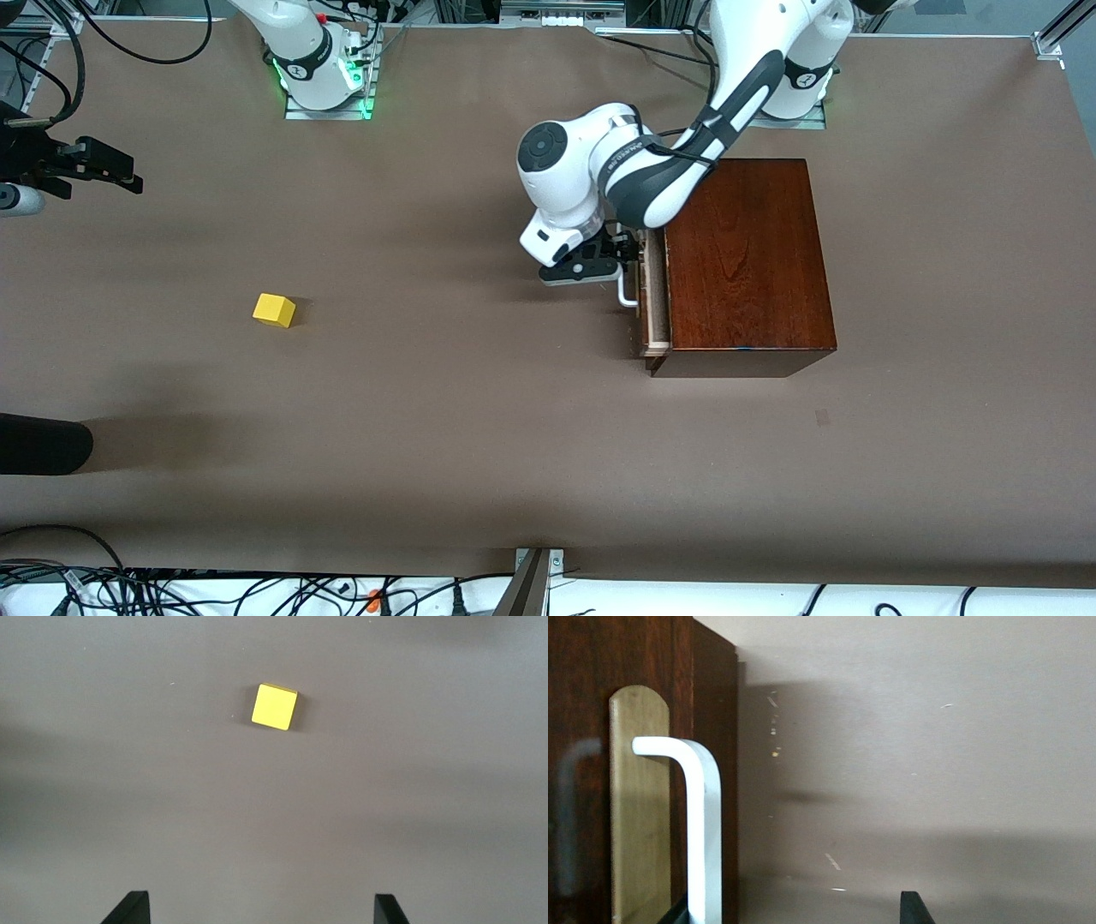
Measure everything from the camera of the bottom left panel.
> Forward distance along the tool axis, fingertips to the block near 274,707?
34.5 centimetres
